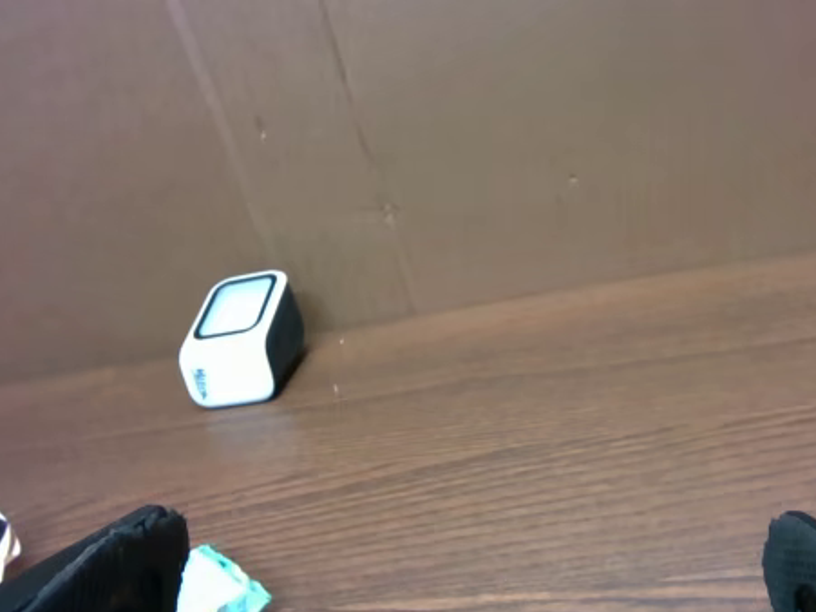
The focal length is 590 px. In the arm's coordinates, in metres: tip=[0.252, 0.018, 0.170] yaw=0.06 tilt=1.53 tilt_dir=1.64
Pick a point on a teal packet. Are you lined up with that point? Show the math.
Teal packet: pixel (225, 598)
Going straight down, the gripper lands: below the picture
Offset right in the picture ≈ -0.175 m
Offset up in the picture ≈ 0.136 m
Picture right, in the arm's axes = (cos(yaw), sin(yaw)) = (cos(0.06), sin(0.06)) = (0.998, 0.060)
Picture up, in the arm's axes = (-sin(yaw), cos(yaw)) = (-0.060, 0.998)
Move = offset right × picture right + offset up × picture up = -0.175 × (0.998, 0.060) + 0.136 × (-0.060, 0.998) = (-0.183, 0.125) m
Target = tip + move = (0.252, 0.018) + (-0.183, 0.125) = (0.069, 0.143) m
Length of the move = √((-0.183)² + 0.125²) = 0.222 m
Lined up (within 0.02 m)? 0.222 ≥ 0.02, so no
